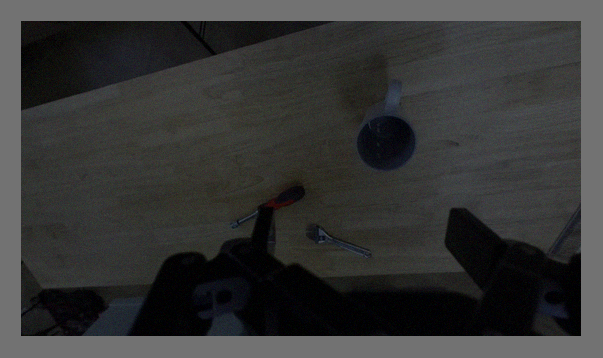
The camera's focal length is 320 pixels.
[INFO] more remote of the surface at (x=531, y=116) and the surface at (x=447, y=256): surface at (x=447, y=256)
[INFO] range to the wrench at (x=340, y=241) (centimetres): 68
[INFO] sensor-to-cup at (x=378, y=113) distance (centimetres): 44
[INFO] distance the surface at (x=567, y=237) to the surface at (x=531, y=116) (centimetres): 24
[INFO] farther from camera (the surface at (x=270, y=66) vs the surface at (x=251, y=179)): surface at (x=251, y=179)
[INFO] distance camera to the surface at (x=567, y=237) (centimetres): 57
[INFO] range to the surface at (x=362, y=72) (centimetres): 53
